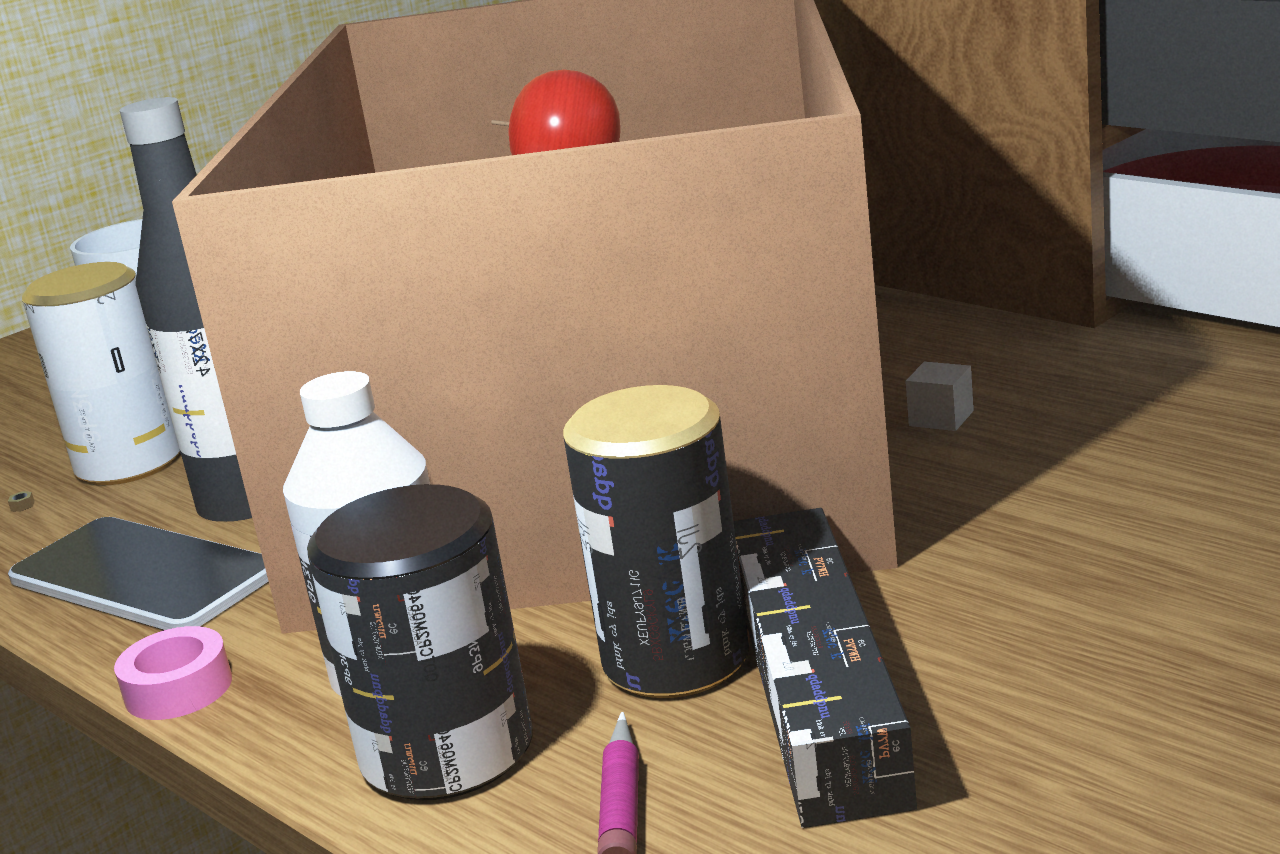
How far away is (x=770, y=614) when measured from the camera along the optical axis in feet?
2.322

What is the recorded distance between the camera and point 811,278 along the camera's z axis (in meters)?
0.748

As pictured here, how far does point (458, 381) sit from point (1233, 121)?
47.3 cm

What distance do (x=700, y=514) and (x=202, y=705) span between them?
10.00 inches

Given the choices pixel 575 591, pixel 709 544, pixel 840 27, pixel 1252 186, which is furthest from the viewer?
pixel 1252 186

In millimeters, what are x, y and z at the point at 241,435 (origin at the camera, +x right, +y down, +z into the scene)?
(-184, 4, 785)

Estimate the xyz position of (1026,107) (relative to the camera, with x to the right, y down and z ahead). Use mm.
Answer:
(232, -192, 1018)

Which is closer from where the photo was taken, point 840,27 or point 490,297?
point 490,297

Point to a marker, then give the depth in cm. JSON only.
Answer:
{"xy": [619, 793], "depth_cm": 64.9}

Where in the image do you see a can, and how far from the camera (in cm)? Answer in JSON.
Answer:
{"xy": [422, 640], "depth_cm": 65.2}

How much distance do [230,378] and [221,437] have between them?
16.7 cm

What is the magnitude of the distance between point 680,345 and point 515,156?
112mm

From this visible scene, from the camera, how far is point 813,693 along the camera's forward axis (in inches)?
25.60

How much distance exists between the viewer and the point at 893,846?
2.039 feet

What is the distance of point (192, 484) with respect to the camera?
956mm

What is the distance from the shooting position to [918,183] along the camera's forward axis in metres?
1.101

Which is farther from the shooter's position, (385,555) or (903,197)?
(903,197)

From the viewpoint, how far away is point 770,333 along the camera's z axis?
0.759 meters

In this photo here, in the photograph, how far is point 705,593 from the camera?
0.711 meters
